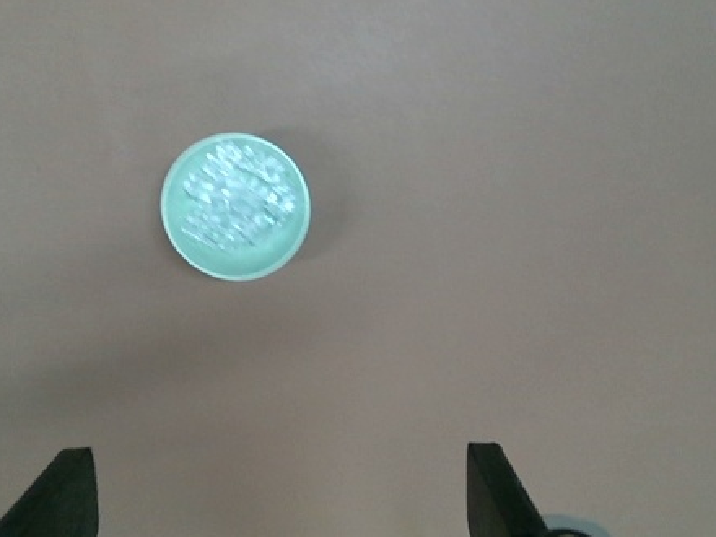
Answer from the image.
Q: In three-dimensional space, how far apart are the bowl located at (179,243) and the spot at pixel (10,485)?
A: They're about 33.6 centimetres apart.
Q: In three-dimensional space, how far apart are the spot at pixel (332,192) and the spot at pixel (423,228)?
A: They're about 10.1 centimetres apart.
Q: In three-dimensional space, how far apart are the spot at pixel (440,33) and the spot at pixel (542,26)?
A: They're about 10.3 centimetres apart.
